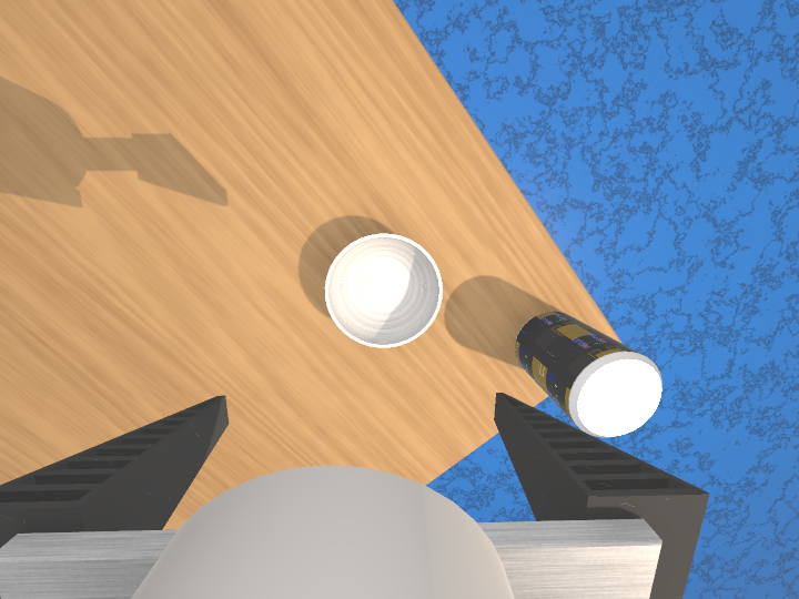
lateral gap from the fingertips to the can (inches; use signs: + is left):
-6
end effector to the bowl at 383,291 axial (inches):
8
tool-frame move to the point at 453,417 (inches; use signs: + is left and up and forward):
-3, -6, +8
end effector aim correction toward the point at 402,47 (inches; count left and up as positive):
-1, +8
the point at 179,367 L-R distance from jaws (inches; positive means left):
+8
